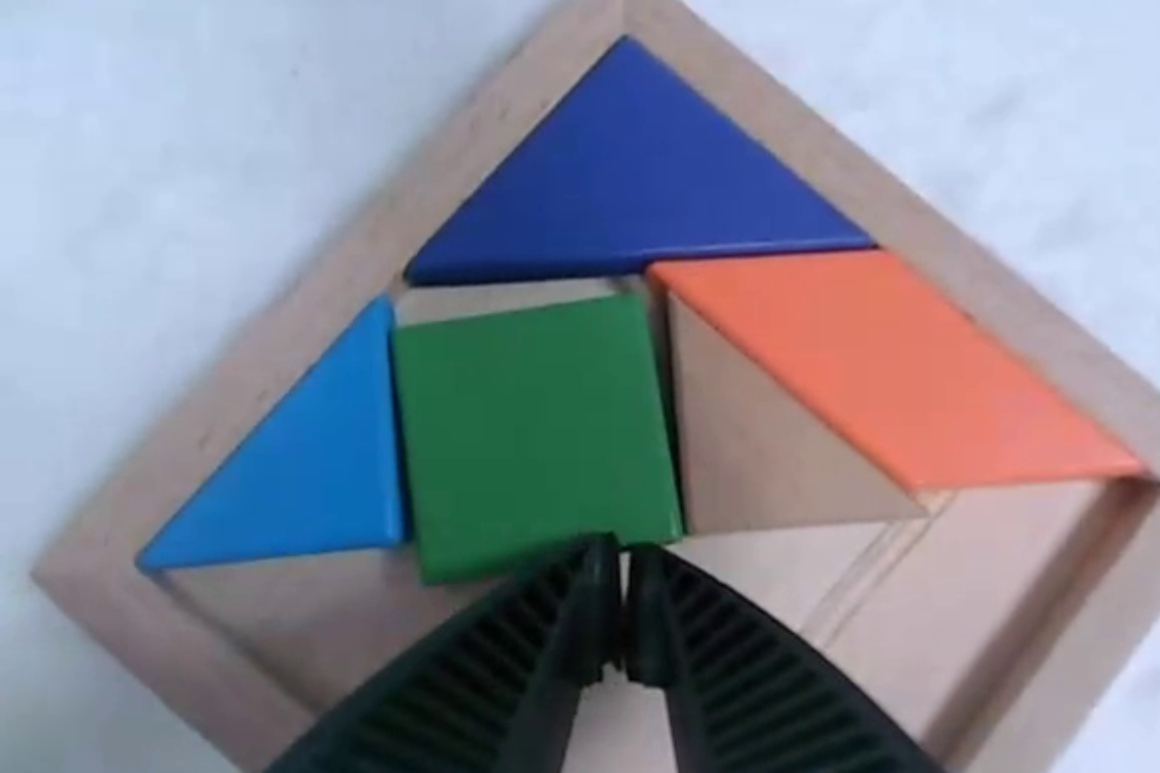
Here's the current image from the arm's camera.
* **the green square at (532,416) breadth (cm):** 3.4
